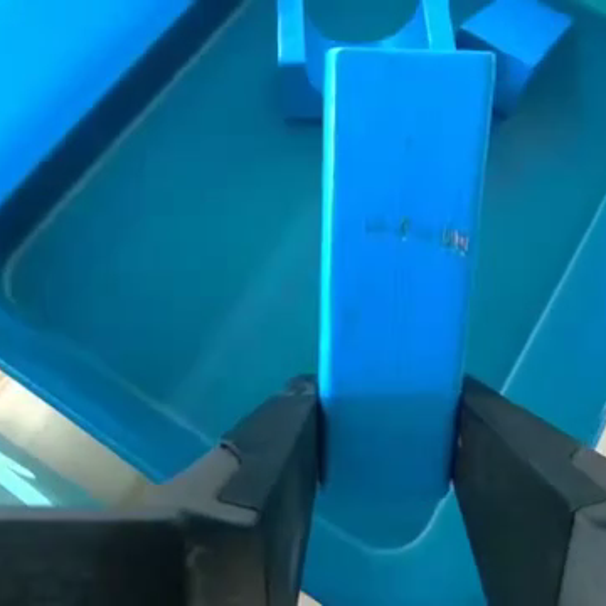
Question: I need to center on the blue bin near (49, 253). Shift left or right? Tell me briefly.
Answer: left

Question: Estimate the sideways and vertical offset of the long blue bar near (406, 268) from the gripper's line of sight. Measure in centimeters. Roughly is fine. Tell me briefly.
Answer: About 0 centimeters to the right and 3 centimeters up.

Question: What is the vertical displacement of the blue bin near (49, 253) from the gripper axis in the gripper frame (centimeters)? Roughly is fine. Tell me briefly.
Answer: Around 1 centimeter up, I think.

